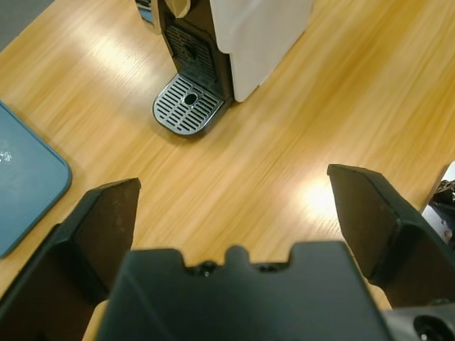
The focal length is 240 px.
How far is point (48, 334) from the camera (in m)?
0.067
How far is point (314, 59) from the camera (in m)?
0.366
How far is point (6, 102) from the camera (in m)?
0.386
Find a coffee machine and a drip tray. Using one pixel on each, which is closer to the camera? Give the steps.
Coffee machine: at (228, 33), depth ~ 22.8 cm
Drip tray: at (184, 108), depth ~ 33.0 cm
Depths: 22.8 < 33.0
Closer to the camera: coffee machine
